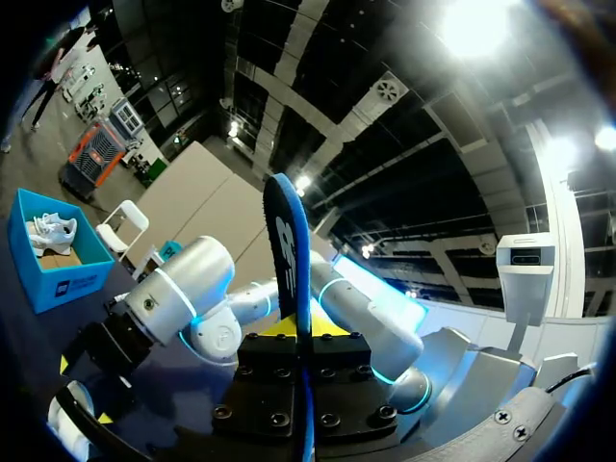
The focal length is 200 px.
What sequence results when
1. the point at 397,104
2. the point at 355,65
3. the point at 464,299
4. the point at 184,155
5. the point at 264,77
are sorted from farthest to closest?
1. the point at 464,299
2. the point at 264,77
3. the point at 397,104
4. the point at 355,65
5. the point at 184,155

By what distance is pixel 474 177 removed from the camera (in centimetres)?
393.9

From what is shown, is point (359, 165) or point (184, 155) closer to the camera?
point (184, 155)

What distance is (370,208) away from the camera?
7.406m

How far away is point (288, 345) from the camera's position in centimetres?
7.8

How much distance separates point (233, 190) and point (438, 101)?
190.26 inches

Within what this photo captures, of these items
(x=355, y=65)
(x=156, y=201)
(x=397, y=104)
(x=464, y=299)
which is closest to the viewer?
(x=156, y=201)

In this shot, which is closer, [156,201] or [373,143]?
[156,201]

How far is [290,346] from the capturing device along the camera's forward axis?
78 millimetres

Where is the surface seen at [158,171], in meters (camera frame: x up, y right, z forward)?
(2.203, -5.085, 5.398)

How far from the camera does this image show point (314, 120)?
547.5cm

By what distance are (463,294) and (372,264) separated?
4838 millimetres

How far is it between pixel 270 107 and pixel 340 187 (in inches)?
154.01

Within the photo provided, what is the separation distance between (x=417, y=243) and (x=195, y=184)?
7576 millimetres

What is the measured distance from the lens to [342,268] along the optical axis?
1.960 meters

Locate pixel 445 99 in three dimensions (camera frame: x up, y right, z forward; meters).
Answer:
(3.153, 3.214, 3.075)

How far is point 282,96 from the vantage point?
17.024 feet

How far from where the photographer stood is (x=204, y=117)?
23.870 feet

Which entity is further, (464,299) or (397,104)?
(464,299)

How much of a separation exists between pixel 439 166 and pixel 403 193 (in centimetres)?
163.7

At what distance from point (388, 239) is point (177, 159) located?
25.628ft

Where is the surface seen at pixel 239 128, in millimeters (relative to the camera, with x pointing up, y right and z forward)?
(4642, -2898, 7598)

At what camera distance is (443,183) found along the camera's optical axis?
478.6cm
